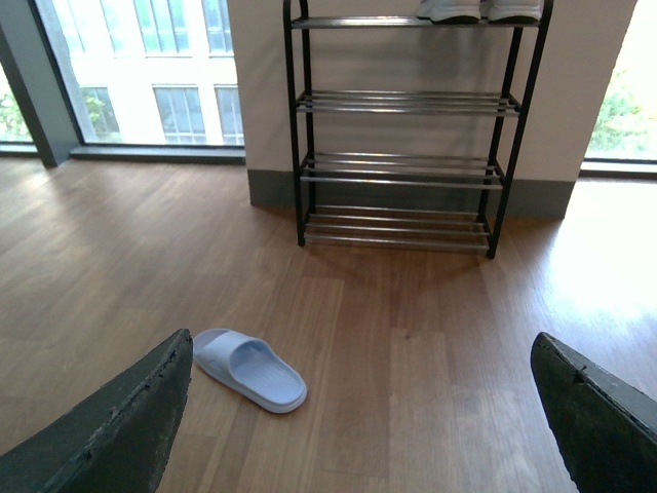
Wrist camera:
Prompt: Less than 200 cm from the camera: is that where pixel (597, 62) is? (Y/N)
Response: Y

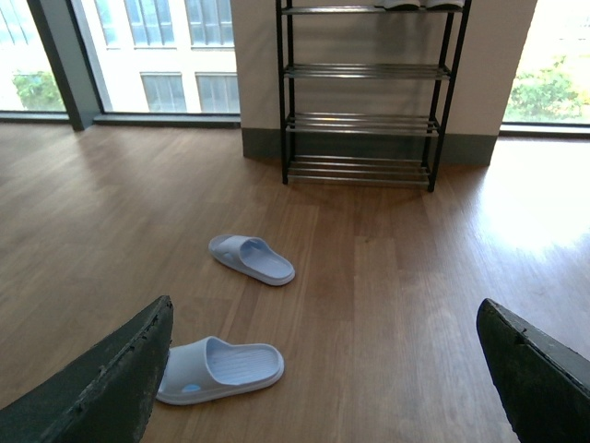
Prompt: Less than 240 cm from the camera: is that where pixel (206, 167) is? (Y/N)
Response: Y

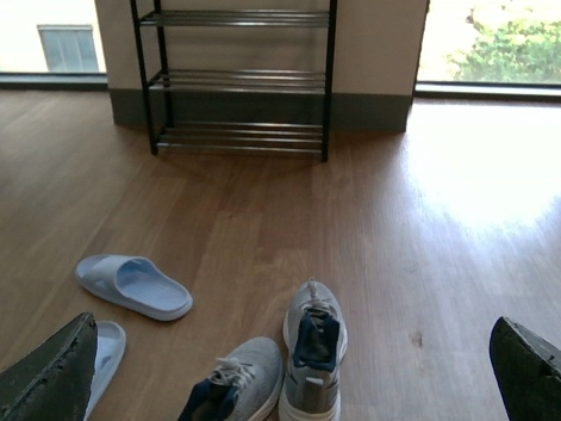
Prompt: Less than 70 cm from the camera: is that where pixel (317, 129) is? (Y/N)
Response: N

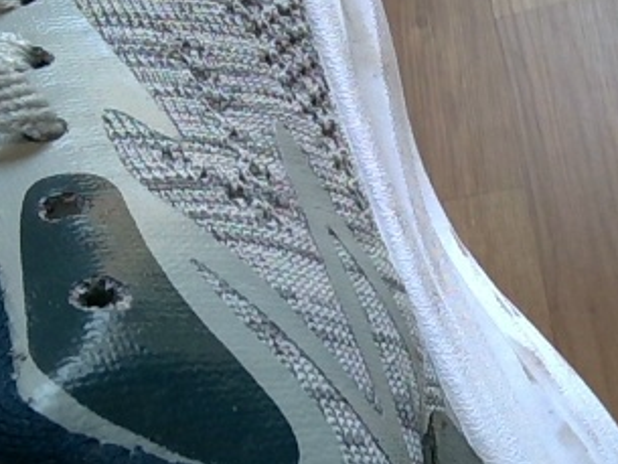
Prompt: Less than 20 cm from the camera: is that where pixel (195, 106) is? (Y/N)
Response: Y

